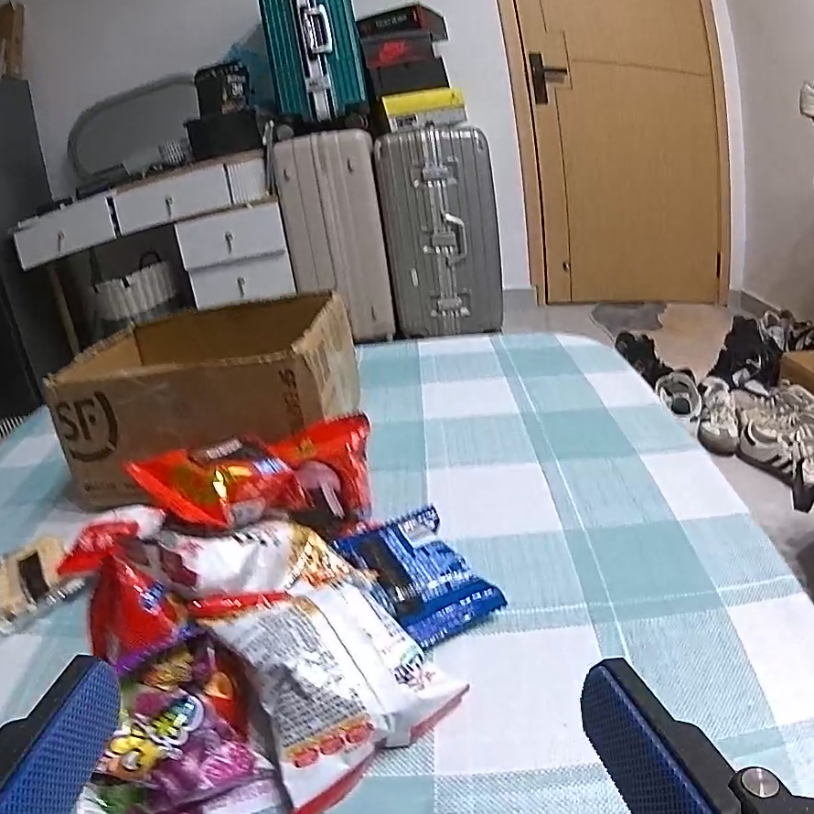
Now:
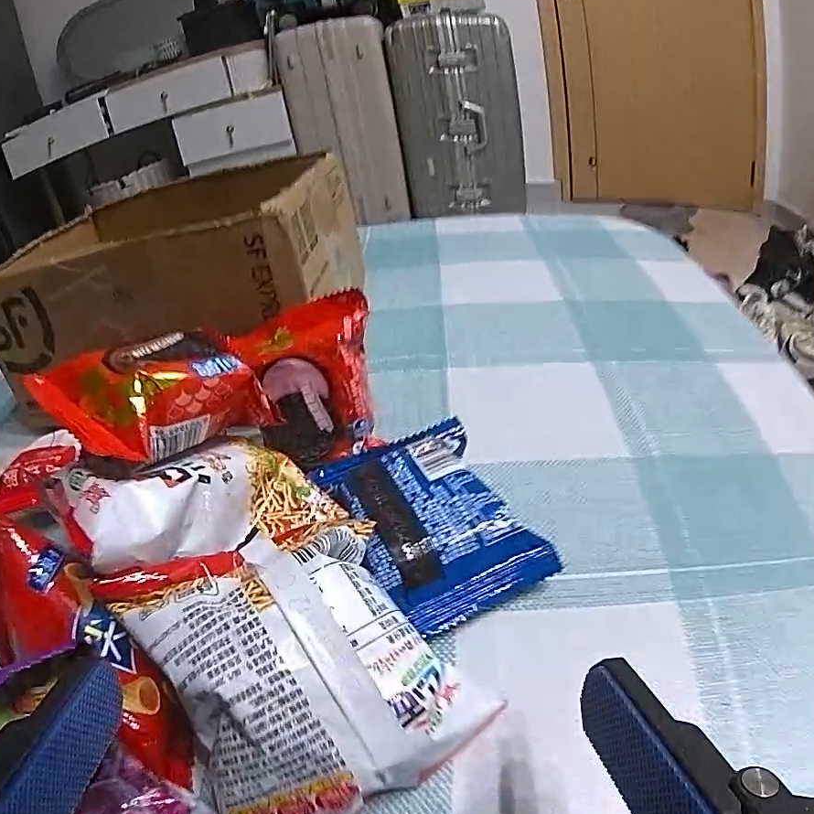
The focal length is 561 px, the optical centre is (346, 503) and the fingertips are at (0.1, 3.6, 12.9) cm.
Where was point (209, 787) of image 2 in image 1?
[267, 745]
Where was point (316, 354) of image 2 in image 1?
[333, 460]
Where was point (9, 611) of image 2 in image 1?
[120, 627]
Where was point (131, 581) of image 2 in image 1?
[217, 604]
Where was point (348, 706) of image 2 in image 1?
[367, 674]
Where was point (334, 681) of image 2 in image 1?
[359, 659]
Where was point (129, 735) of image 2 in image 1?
[217, 703]
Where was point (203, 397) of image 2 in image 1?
[261, 487]
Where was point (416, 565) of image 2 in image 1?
[404, 603]
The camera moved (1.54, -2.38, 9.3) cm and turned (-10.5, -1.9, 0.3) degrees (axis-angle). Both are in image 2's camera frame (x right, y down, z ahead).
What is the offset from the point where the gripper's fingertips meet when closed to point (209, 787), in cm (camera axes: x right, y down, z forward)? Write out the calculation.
Same point in image 1: (267, 745)
Lens distortion: noticeable, but triangulation still works here
With the camera's turn undone = (267, 745) rotated by (10.5, 1.9, -0.3) degrees = (291, 630)
Shift in y = 630 − 787 = -157 px
Pixels from centre = 630 − 503 = 127 px
Depth = (focal length × move down − pixels from centre × move ahead) / shift = (561 × (-2.38) − 127 × 9.3) / (-157) = (-1335.18 − 1181.1) / (-157) = -2516.28 / (-157) = 16.0 cm
Right of the camera ≈ -4.4 cm
Down from the camera ≈ 9.1 cm
Offset = (right, down, depth) − fingertips = (-4.4, 9.1, 16.0) − (0.1, 3.6, 12.9) = (-4.5, 5.5, 3.1) cm
Between the fingers? no
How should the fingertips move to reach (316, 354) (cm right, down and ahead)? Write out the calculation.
Same point in image 1: (333, 460)
Lens distortion: small
With the camera's turn undone = (333, 460) rotated by (10.5, 1.9, -0.3) degrees = (351, 354)
Shift in x = 351 − 316 = 35 px
Pixels from centre = 351 − 346 = 5 px
Depth = (focal length × move right − pixels from centre × move ahead) / shift = (561 × 1.54 − 5 × 9.3) / 35 = (863.94 − 46.5) / 35 = 817.44 / 35 = 23.4 cm
Right of the camera ≈ -1.3 cm
Down from the camera ≈ -6.4 cm
Offset = (right, down, depth) − fingertips = (-1.3, -6.4, 23.4) − (0.1, 3.6, 12.9) = (-1.4, -10.0, 10.5) cm
Between the fingers? no
